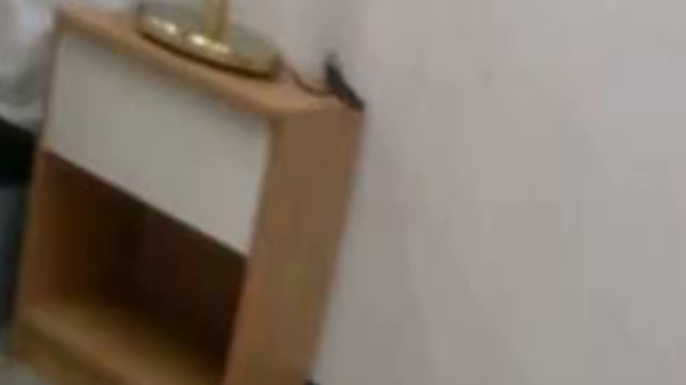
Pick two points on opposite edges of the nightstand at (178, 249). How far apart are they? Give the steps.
Actual span ≈ 48.8 cm
Opposite edges: (28, 224), (330, 275)
Span in pixels = √((330 - 28)² + (275 - 224)²) = 306 px
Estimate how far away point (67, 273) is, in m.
1.51
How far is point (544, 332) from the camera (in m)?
1.43
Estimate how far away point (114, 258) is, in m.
1.61
